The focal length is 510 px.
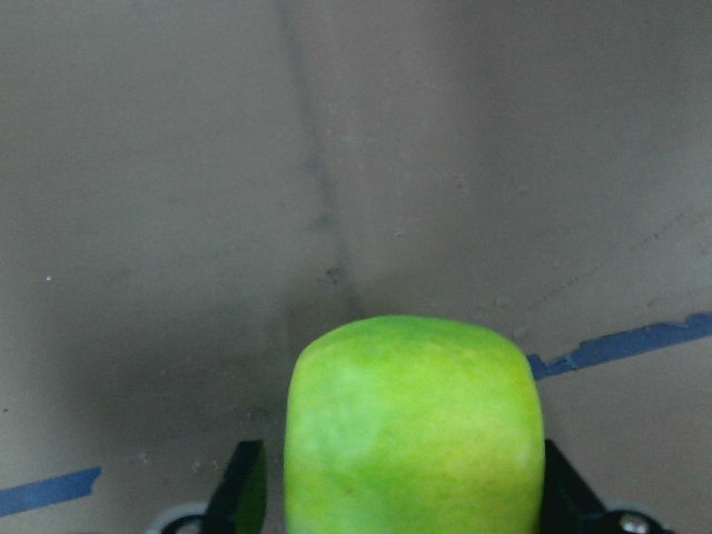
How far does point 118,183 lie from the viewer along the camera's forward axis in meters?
0.172

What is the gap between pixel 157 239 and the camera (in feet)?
0.578

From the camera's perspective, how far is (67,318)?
17.8 cm

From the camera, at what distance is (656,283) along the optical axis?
0.623ft

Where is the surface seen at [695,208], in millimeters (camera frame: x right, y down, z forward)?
(122, -21, 187)

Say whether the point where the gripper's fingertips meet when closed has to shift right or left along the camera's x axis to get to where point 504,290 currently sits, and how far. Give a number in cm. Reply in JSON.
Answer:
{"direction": "right", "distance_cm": 4.0}

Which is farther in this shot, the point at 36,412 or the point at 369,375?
the point at 36,412

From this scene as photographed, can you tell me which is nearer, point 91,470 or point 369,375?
point 369,375

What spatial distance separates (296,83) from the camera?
0.562ft

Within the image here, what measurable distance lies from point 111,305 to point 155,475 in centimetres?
6.5

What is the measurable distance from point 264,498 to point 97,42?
0.152 meters

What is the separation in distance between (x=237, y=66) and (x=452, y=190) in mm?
83

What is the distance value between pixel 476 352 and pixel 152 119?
127 mm

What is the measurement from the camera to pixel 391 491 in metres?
0.123

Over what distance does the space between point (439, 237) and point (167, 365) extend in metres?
0.107

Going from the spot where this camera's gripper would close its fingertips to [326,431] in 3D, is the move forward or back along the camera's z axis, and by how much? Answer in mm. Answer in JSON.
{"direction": "back", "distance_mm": 32}

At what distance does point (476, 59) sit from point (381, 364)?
109 mm

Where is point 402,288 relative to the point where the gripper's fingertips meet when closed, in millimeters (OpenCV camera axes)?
(3, -50, 24)

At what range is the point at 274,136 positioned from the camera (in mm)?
173

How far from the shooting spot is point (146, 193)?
17.4 centimetres

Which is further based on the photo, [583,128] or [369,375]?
[583,128]

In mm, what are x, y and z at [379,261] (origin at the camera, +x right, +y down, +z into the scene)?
(7, -2, 182)

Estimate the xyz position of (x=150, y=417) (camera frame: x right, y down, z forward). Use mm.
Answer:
(-76, 55, 186)

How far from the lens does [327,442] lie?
0.128m

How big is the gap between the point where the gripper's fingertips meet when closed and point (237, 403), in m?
0.063
